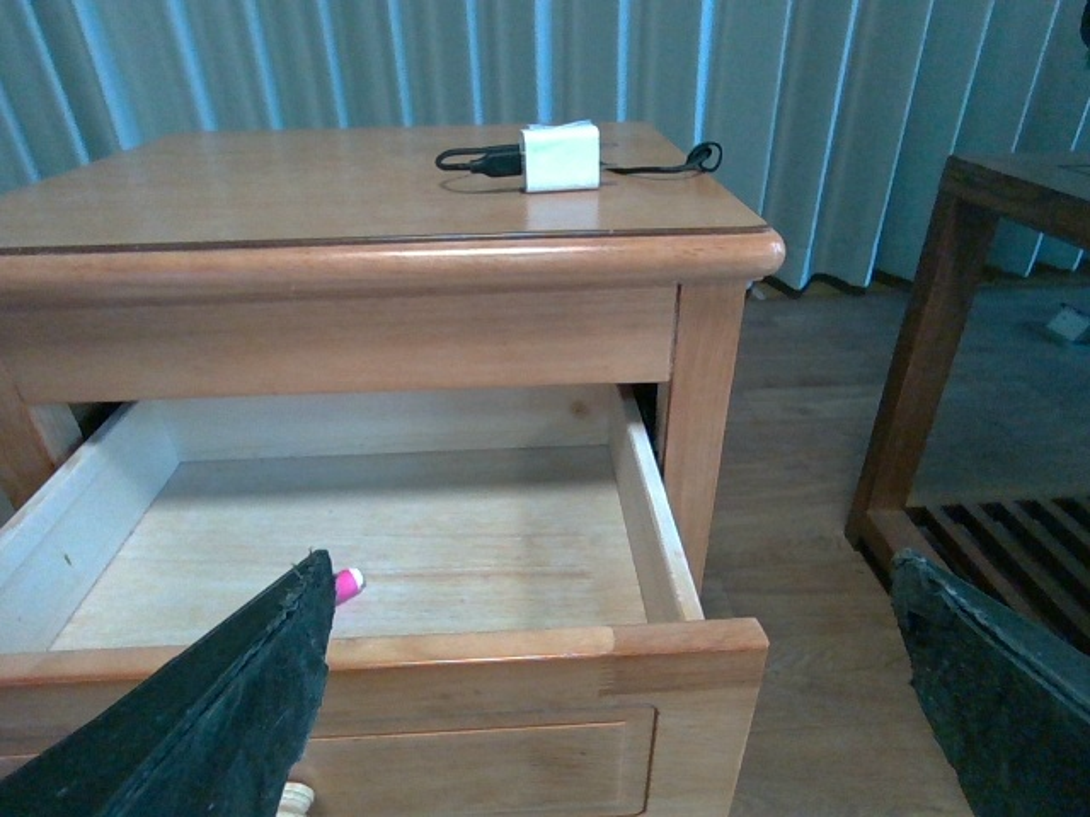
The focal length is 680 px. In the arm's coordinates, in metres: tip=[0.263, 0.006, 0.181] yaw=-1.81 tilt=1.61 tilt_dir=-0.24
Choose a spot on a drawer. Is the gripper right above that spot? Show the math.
Drawer: at (510, 647)
Going straight down, the gripper lands: below the image
Gap right in the image: about -0.024 m
Gap up in the image: about 0.096 m
Image right, in the arm's axes = (cos(yaw), sin(yaw)) = (cos(-1.81), sin(-1.81)) = (-0.237, -0.972)
Image up, in the arm's axes = (-sin(yaw), cos(yaw)) = (0.972, -0.237)
Move = gap right * image right + gap up * image up = -0.024 * (-0.237, -0.972) + 0.096 * (0.972, -0.237) = (0.099, 0.001) m
Target = tip + move = (0.263, 0.006) + (0.099, 0.001) = (0.362, 0.007) m
Length of the move = sqrt(0.099^2 + 0.001^2) = 0.099 m
Lined up (within 0.02 m)? 0.099 >= 0.02, so no
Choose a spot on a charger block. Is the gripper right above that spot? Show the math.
Charger block: at (562, 159)
Going straight down, the gripper lands: below the image
Gap right in the image: about 0.002 m
Gap up in the image: about 0.371 m
Image right, in the arm's axes = (cos(yaw), sin(yaw)) = (cos(-1.81), sin(-1.81)) = (-0.237, -0.972)
Image up, in the arm's axes = (-sin(yaw), cos(yaw)) = (0.972, -0.237)
Move = gap right * image right + gap up * image up = 0.002 * (-0.237, -0.972) + 0.371 * (0.972, -0.237) = (0.360, -0.090) m
Target = tip + move = (0.263, 0.006) + (0.360, -0.090) = (0.623, -0.084) m
Length of the move = sqrt(0.360^2 + (-0.090)^2) = 0.371 m
Lined up (within 0.02 m)? 0.371 >= 0.02, so no
